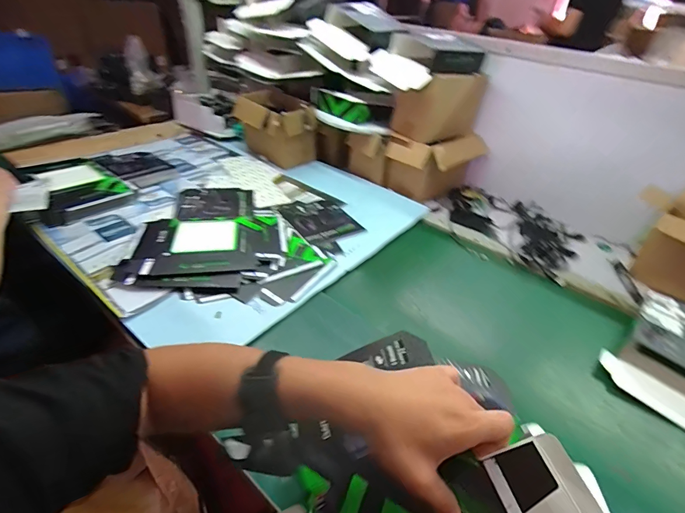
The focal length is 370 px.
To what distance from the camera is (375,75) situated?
1.09 m

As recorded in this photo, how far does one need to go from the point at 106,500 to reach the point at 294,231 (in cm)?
70.3

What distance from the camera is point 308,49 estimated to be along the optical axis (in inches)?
43.32

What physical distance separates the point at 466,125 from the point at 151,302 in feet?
3.04

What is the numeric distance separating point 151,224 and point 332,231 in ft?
1.33

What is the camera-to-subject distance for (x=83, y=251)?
2.479 ft

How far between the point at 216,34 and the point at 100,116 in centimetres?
54.1

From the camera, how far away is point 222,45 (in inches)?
50.30

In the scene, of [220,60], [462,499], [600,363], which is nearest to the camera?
[462,499]

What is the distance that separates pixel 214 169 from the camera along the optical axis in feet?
3.72

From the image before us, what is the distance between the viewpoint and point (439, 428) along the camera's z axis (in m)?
0.30

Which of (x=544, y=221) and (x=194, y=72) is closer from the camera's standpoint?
(x=544, y=221)

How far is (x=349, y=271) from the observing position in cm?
79.4

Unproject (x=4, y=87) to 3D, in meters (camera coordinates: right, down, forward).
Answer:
(-1.222, -0.614, 1.353)

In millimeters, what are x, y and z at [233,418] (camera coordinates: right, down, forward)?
(-102, 151, 350)

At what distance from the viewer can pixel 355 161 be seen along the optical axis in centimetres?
116.0

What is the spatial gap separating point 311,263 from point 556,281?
0.54m

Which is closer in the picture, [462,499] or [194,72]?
[462,499]

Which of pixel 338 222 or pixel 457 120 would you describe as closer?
pixel 338 222

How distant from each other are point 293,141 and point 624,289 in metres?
0.94

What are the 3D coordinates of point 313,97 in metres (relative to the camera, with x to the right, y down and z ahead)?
(-0.091, -0.502, 1.179)

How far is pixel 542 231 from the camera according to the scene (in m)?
1.00

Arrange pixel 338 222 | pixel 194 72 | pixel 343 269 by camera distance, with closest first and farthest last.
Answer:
pixel 343 269
pixel 338 222
pixel 194 72
